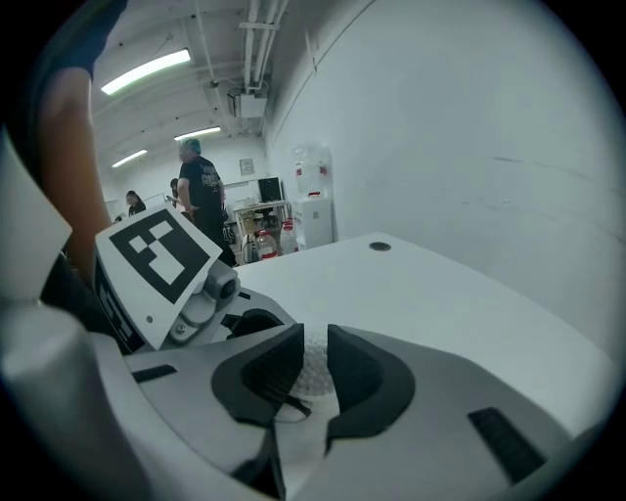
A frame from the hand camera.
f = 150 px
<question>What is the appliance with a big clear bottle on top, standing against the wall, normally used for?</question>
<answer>Dispensing drinking water</answer>
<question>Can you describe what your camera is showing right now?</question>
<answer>A gripper with black-lined jaws and a black-and-white marker is held over a white table in a white-walled room, with people and a water dispenser in the background.</answer>
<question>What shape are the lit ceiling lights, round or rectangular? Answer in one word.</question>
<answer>Rectangular</answer>
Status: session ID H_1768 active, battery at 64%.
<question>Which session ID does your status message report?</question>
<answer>H_1768</answer>
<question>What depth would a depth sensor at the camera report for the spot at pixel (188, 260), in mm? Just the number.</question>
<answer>84</answer>
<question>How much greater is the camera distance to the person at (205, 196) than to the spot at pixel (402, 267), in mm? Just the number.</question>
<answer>744</answer>
